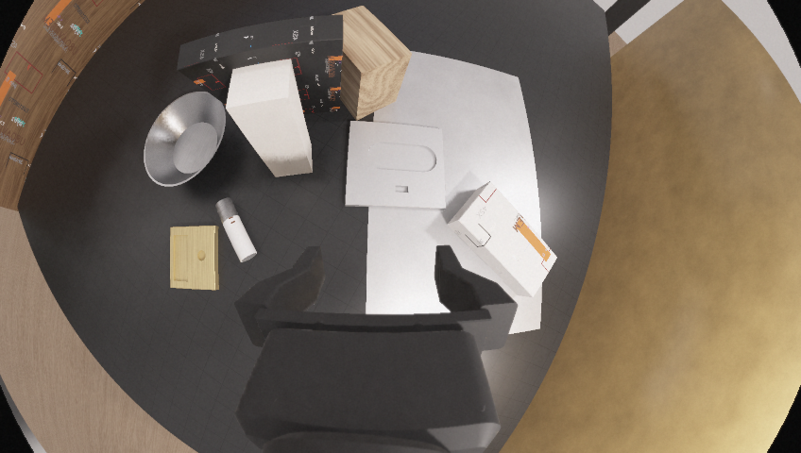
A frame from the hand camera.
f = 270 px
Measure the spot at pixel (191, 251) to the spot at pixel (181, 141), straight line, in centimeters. 15
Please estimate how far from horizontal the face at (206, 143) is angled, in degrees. 0
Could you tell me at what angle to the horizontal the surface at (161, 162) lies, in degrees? 54
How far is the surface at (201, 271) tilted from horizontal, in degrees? 0
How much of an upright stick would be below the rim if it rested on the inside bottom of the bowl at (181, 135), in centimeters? 3
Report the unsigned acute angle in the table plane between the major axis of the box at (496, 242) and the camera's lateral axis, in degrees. 42
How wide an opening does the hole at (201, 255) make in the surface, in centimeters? 1
